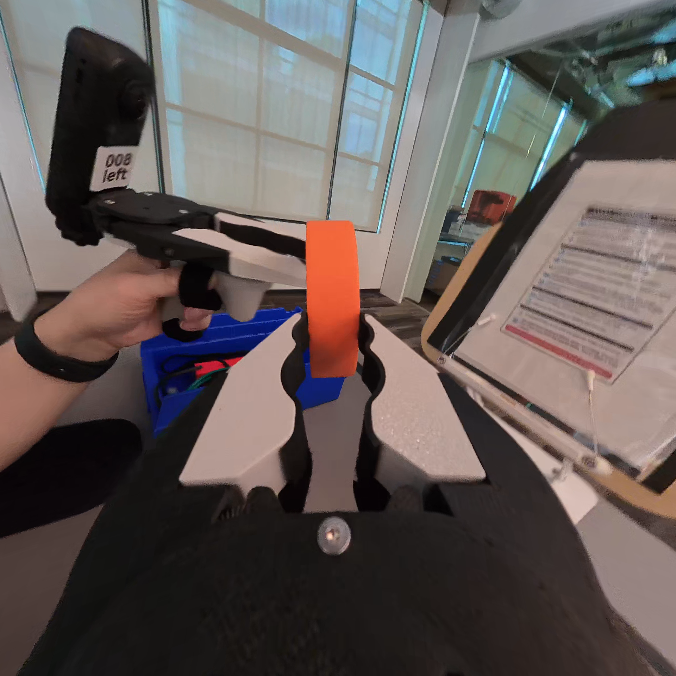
Depth-wise, the spot at [501, 114] exceeds the spot at [378, 66] by 960 mm.
Along the camera's viewing axis, the blue bin at [234, 336] is 552 mm out.
In camera coordinates, the spot at [43, 63] has a depth of 1749 mm.
In this image, the depth of the spot at [320, 283] is roughly 132 mm.
The vector from the spot at [501, 114] to the spot at [320, 283] has a length of 5000 mm.
The spot at [504, 231] has a depth from the camera of 408 mm.
